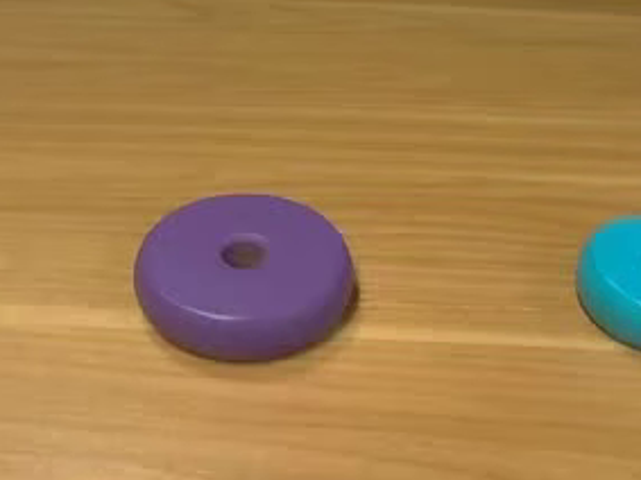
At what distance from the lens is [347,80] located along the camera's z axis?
1.517ft

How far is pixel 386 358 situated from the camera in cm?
30.0

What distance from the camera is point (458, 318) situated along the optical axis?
0.32 m

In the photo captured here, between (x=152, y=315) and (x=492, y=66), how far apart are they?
262 mm

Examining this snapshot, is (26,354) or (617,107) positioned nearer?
(26,354)

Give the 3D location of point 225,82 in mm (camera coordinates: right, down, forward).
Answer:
(-47, -78, 455)

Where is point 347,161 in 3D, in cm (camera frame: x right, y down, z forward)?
(1.2, -3.4, 40.0)

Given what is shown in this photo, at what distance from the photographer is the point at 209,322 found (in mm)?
288

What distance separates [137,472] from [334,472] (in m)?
0.06

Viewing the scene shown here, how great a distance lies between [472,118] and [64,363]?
9.21 inches

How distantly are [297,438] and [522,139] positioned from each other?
0.21 m

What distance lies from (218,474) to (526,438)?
9.7 cm

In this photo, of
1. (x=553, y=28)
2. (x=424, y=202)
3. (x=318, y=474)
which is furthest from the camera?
(x=553, y=28)

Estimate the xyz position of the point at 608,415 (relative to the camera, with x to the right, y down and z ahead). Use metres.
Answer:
(0.094, 0.057, 0.282)

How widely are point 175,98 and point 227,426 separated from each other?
212mm

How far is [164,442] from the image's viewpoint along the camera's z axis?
0.27m

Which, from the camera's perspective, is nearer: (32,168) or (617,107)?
(32,168)

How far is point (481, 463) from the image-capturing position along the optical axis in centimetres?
26.5

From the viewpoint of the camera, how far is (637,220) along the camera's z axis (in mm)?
338

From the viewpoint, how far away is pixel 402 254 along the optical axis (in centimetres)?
34.8

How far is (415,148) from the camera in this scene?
41.2 cm

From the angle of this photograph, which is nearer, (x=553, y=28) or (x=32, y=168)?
(x=32, y=168)

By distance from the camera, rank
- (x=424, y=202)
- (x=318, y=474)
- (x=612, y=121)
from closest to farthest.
(x=318, y=474)
(x=424, y=202)
(x=612, y=121)
